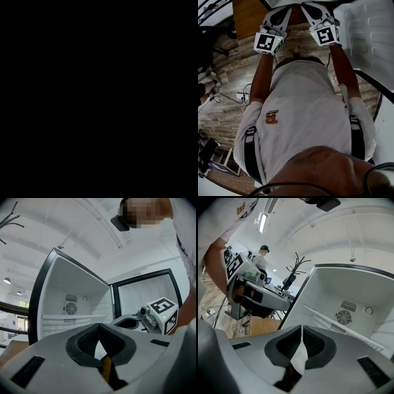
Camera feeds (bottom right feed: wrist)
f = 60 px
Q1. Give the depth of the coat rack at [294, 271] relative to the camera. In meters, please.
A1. 0.927

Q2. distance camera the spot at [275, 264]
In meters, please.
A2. 4.790

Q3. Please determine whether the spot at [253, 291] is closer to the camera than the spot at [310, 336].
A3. no

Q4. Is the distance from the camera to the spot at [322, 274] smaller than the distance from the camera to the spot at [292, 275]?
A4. yes

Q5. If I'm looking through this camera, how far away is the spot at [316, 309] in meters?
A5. 0.373

